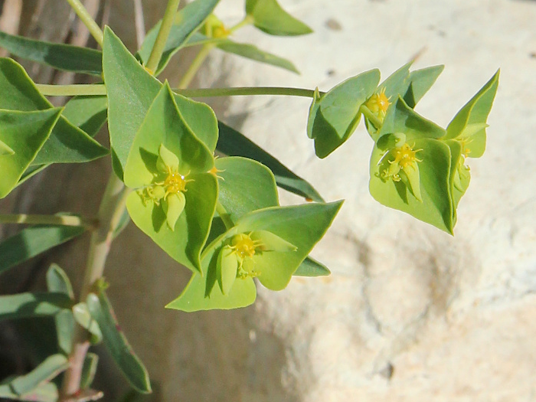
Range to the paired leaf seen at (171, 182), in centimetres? around 22.4 cm
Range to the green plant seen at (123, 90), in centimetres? around 22.5 cm
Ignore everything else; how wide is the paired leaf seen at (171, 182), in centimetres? around 1.4 cm
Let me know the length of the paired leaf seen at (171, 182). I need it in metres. around 0.029 m
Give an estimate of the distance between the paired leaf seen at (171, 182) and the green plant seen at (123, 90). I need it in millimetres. around 17 mm
